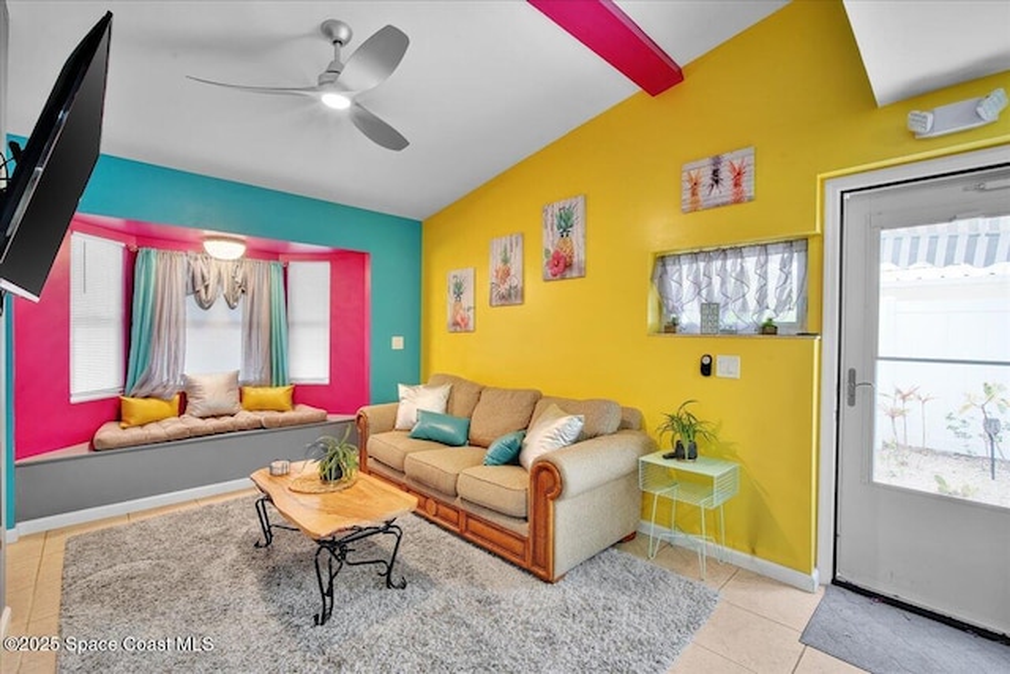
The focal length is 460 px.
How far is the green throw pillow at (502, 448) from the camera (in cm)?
308.0
